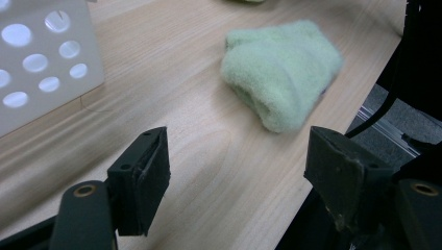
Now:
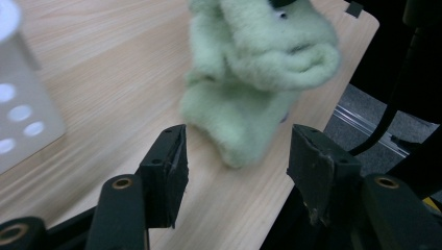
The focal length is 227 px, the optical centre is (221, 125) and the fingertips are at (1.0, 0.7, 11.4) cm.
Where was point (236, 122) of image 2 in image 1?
[283, 84]
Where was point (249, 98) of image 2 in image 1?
[295, 63]
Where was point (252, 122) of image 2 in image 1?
[297, 87]
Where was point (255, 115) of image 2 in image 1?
[300, 81]
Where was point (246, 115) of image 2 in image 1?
[292, 79]
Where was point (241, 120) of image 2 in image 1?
[288, 82]
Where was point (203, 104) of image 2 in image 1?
[250, 63]
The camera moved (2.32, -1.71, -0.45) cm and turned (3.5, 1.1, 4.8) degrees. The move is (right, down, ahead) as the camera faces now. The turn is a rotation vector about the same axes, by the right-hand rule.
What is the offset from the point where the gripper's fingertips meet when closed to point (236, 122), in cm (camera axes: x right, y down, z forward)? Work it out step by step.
Same point in image 1: (283, 84)
Lens distortion: small
Corrected for the turn = (283, 84) rotated by (-3.5, -1.1, -4.8) degrees = (275, 94)
Disparity in x = 275 − 236 = 39 px
Pixels from centre = 275 − 221 = 54 px
Depth = (focal length × move right − pixels from centre × move ahead) ÷ disparity = (227 × 2.32 − 54 × (-0.45)) ÷ 39 = (526.64 − (-24.3)) ÷ 39 = 550.94 ÷ 39 = 14.1 cm
Right of the camera = (x − centre x) × depth ÷ focal length = (236 − 221) × 14.1 ÷ 227 = 0.9 cm
Down from the camera = (y − centre y) × depth ÷ focal length = (122 − 125) × 14.1 ÷ 227 = -0.2 cm
From the fingertips = (right, down, depth) − fingertips = (0.9, -0.2, 14.1) − (1.0, 0.7, 11.4) = (-0.1, -0.9, 2.7) cm
Would the fingertips close on that exact spot? no
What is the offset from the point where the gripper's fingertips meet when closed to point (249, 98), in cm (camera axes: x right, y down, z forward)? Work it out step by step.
Same point in image 1: (295, 63)
Lens distortion: small
Corrected for the turn = (295, 63) rotated by (-3.5, -1.1, -4.8) degrees = (284, 72)
Disparity in x = 284 − 249 = 35 px
Pixels from centre = 284 − 221 = 63 px
Depth = (focal length × move right − pixels from centre × move ahead) ÷ disparity = (227 × 2.32 − 63 × (-0.45)) ÷ 35 = (526.64 − (-28.35)) ÷ 35 = 554.99 ÷ 35 = 15.9 cm
Right of the camera = (x − centre x) × depth ÷ focal length = (249 − 221) × 15.9 ÷ 227 = 2.0 cm
Down from the camera = (y − centre y) × depth ÷ focal length = (98 − 125) × 15.9 ÷ 227 = -1.9 cm
From the fingertips = (right, down, depth) − fingertips = (2.0, -1.9, 15.9) − (1.0, 0.7, 11.4) = (1.0, -2.6, 4.5) cm
Would the fingertips close on that exact spot? no
